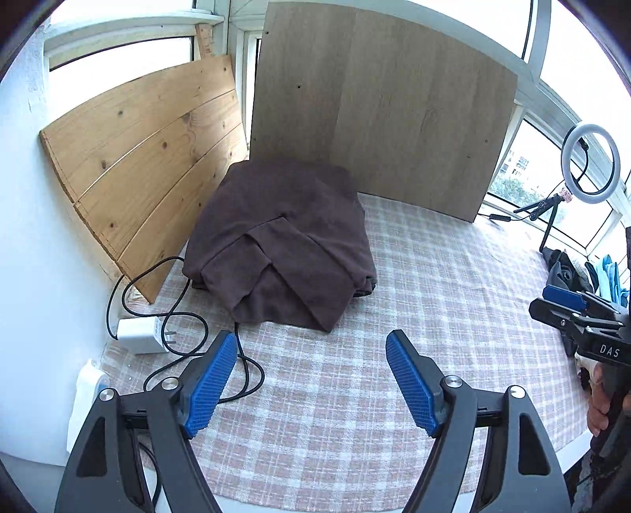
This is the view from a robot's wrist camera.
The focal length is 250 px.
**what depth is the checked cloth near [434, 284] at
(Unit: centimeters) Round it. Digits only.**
36

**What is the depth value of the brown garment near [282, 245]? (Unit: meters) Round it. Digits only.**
0.32

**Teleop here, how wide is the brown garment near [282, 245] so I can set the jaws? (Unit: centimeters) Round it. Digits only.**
26

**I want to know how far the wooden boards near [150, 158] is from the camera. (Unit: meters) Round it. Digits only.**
0.27

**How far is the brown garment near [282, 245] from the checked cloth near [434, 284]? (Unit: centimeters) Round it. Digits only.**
25

